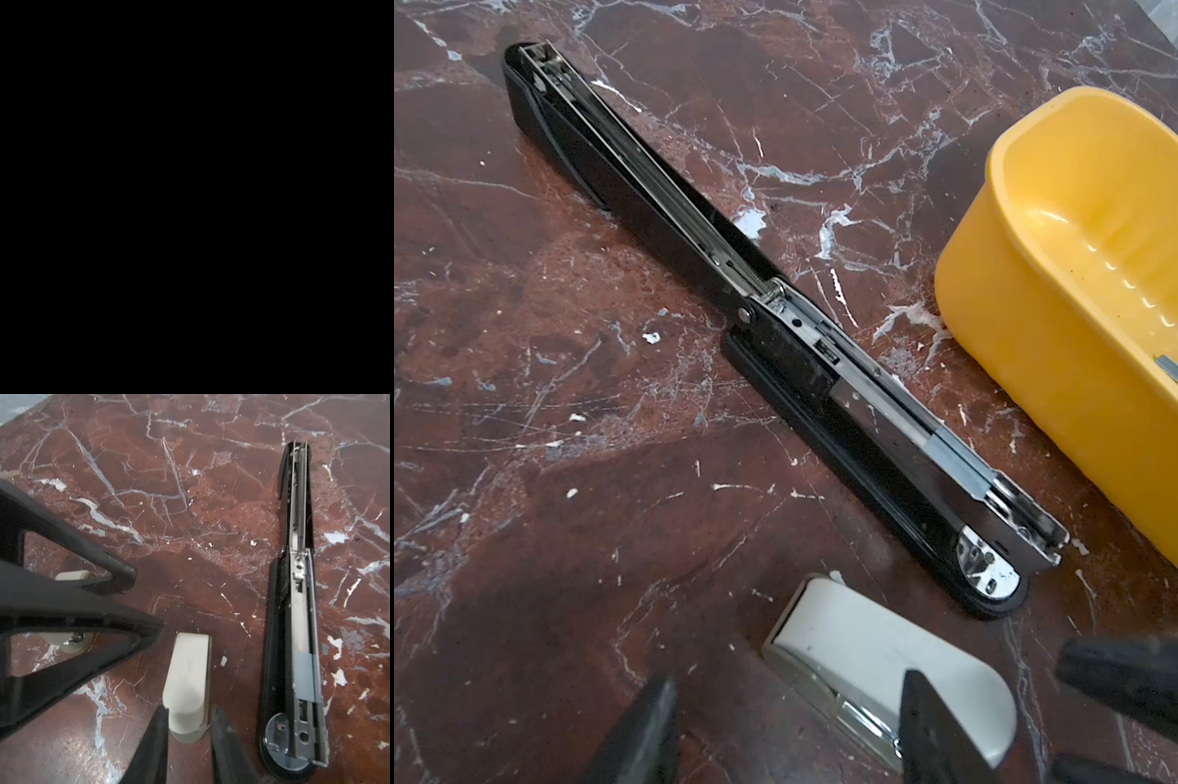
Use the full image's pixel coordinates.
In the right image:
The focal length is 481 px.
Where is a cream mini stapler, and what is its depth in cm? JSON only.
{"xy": [876, 660], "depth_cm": 12.6}
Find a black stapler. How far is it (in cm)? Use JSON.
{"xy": [773, 311], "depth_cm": 17.6}
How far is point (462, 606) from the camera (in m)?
0.140
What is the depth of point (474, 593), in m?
0.142
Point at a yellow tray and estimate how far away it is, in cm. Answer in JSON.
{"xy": [1069, 371], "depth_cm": 19.4}
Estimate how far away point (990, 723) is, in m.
0.113
